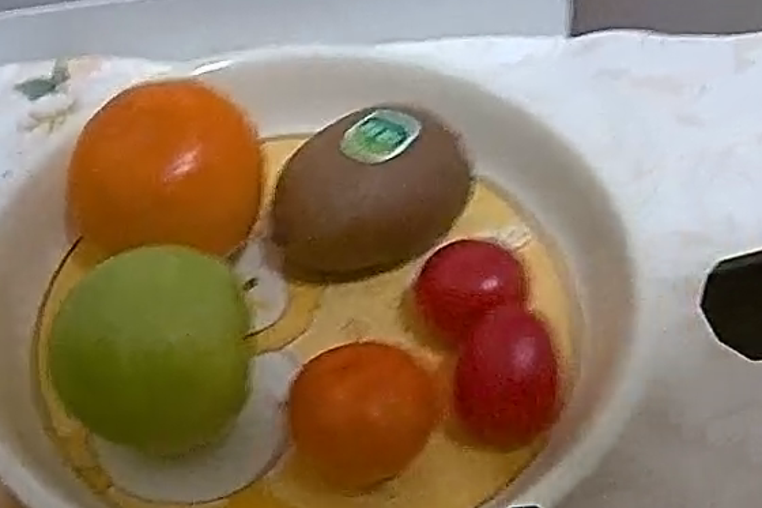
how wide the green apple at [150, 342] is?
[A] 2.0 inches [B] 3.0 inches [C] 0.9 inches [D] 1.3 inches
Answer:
[A]
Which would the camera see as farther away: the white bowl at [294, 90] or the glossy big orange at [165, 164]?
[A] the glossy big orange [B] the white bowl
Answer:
[B]
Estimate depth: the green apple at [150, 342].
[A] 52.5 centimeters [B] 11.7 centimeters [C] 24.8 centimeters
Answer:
[C]
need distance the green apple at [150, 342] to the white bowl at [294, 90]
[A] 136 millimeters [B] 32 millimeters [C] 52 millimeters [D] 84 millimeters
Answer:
[A]
